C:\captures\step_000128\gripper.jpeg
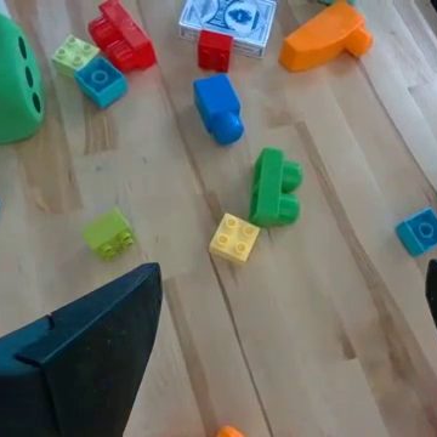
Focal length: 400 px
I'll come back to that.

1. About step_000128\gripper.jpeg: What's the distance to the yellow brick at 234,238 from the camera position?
~0.323 m.
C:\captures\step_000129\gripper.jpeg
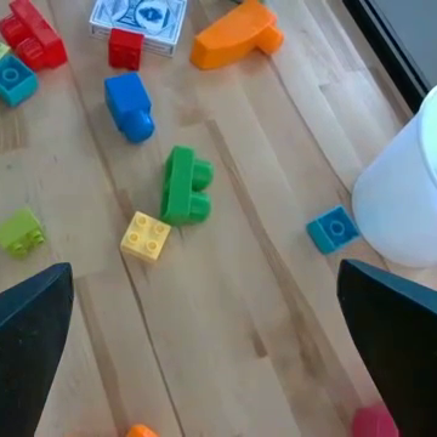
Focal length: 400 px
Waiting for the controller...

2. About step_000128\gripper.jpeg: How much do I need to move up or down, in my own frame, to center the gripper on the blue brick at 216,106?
0.024 m up.
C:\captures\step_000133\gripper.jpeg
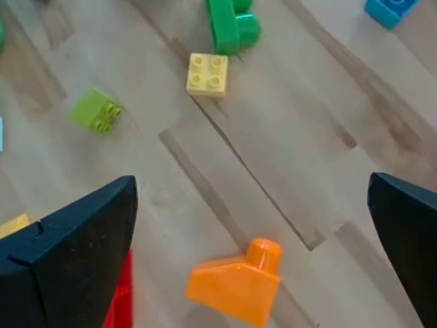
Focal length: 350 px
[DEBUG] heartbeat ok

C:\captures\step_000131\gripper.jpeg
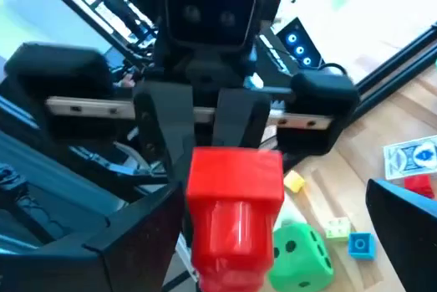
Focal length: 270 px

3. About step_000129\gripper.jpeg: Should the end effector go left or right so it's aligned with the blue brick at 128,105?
Left.
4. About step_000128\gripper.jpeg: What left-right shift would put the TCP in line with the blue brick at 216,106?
0.057 m to the left.
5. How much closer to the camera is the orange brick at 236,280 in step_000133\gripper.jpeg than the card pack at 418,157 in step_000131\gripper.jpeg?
0.160 m.
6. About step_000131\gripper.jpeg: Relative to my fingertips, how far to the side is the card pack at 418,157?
0.233 m to the right.
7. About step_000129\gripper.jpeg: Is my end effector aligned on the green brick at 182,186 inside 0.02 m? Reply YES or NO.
NO.
